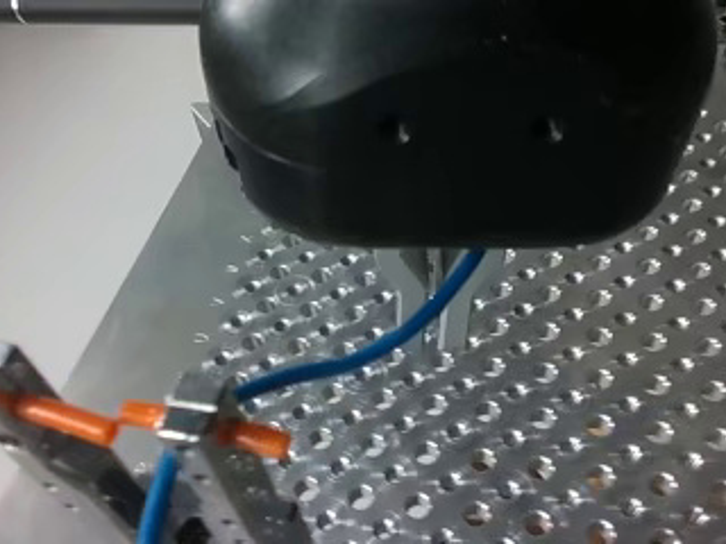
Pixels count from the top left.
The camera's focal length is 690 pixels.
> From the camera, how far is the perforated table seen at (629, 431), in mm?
About 244mm.
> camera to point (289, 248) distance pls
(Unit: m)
About 0.326m.
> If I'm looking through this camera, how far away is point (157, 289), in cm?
About 31.9cm.
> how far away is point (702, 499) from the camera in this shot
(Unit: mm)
About 226mm.
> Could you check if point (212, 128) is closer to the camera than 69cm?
Yes.
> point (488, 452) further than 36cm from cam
No.
